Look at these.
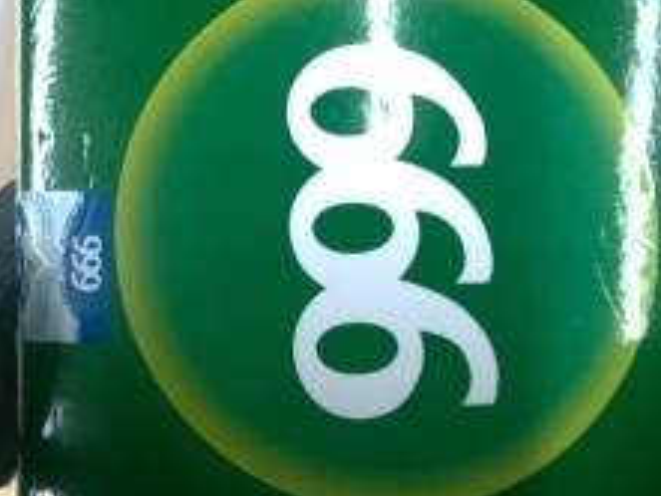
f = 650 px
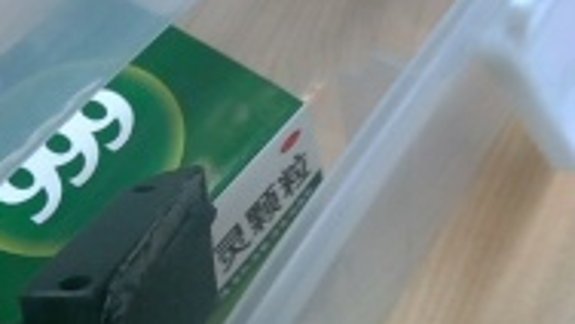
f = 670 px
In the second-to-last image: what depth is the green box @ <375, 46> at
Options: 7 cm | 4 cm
7 cm

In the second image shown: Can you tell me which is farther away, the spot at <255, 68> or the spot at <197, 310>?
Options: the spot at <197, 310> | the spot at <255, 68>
the spot at <255, 68>

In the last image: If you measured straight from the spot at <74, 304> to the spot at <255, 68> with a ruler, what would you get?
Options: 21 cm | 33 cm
21 cm

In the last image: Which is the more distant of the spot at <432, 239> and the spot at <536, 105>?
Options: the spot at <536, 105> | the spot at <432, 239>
the spot at <432, 239>

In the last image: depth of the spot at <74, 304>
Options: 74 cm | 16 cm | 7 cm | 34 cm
7 cm

